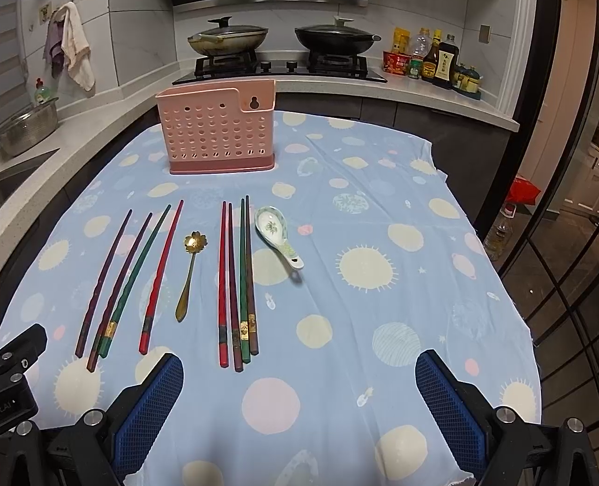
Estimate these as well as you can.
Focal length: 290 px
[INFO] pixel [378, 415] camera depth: 19.6 cm.
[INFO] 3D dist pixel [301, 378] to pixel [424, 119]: 95.7 cm.
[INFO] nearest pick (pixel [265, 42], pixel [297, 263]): Pixel [297, 263].
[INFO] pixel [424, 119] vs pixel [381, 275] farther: Pixel [424, 119].
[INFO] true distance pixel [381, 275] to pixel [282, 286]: 10.9 cm.
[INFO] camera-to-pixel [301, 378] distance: 22.0 cm.
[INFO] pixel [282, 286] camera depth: 29.3 cm.
